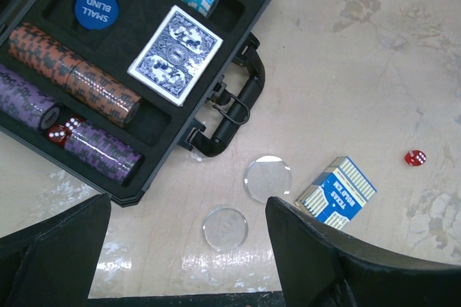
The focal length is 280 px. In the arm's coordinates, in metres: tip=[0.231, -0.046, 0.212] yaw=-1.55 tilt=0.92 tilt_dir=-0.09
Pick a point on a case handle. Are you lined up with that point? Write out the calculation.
Case handle: pixel (212, 146)
Where the gripper would land, going straight down: (170, 186)
Gap right in the picture ≈ 0.047 m
Gap up in the picture ≈ 0.048 m
Picture right, in the arm's axes = (cos(yaw), sin(yaw)) = (cos(-1.55), sin(-1.55)) = (0.021, -1.000)
Picture up, in the arm's axes = (-sin(yaw), cos(yaw)) = (1.000, 0.021)
Move = gap right · picture right + gap up · picture up = 0.047 · (0.021, -1.000) + 0.048 · (1.000, 0.021) = (0.049, -0.046) m
New position = tip + move = (0.231, -0.046) + (0.049, -0.046) = (0.280, -0.092) m
Distance to move = √(0.049² + (-0.046)²) = 0.067 m
Lined up (within 0.02 m)? 0.067 ≥ 0.02, so no
